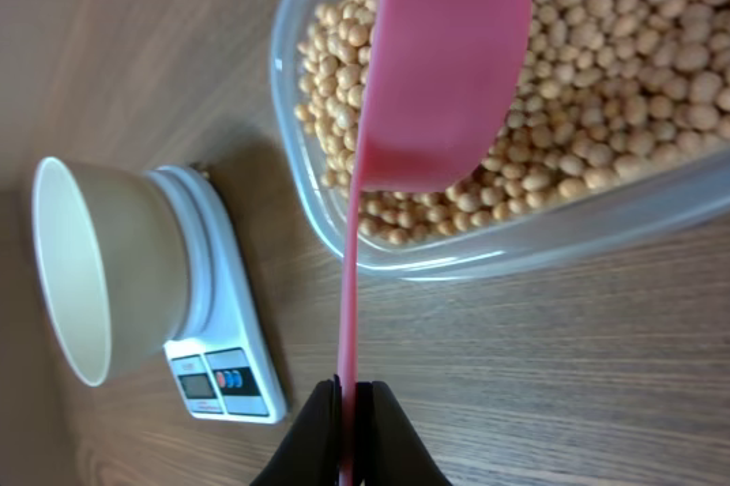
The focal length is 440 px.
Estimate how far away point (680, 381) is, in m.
0.154
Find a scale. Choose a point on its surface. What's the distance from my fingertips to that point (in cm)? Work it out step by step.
Where the fingertips would meet: at (352, 402), depth ≈ 9.5 cm
Scale: at (219, 362), depth ≈ 34.8 cm
Forward = object depth − fingertip depth = 34.8 − 9.5 = 25.3 cm
Right of the fingertips ≈ -10.5 cm
Down from the fingertips ≈ 6.2 cm
Straight-line distance = √(forward² + right² + down²) = √(25.3² + (-10.5)² + 6.2²) = 28.1 cm
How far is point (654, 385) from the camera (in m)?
0.160
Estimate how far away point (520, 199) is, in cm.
13.1
